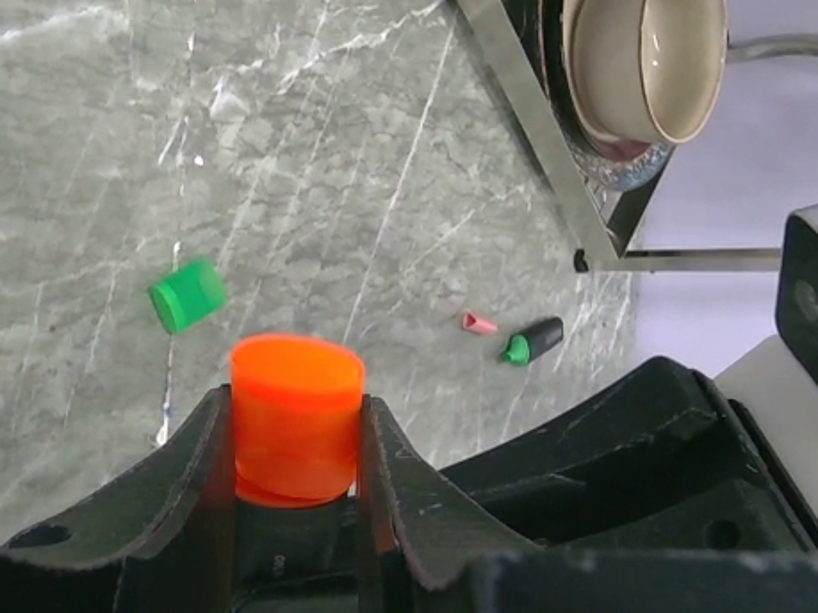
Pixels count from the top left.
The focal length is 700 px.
Question: Is 'go left' good advice for getting the gripper to the green cap seen at column 189, row 294, judging by the camera view?
Answer: yes

Question: Is the claim 'the green cap seen at column 189, row 294 is nearer the camera than the orange cap seen at column 296, row 385' false?
Answer: yes

Question: Would `dist(the green cap seen at column 189, row 294) > dist(the orange cap seen at column 296, row 385)` evaluate to true, with dist measured from the camera?
Answer: yes

